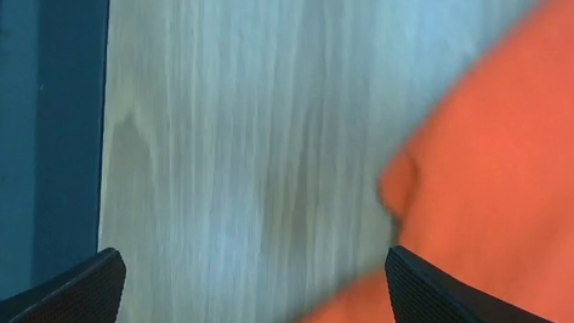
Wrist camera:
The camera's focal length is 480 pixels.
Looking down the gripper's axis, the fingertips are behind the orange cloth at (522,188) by 6.1 centimetres.
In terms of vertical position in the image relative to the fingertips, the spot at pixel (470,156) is further up.
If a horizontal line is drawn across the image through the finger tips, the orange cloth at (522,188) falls above it.
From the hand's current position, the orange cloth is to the right.
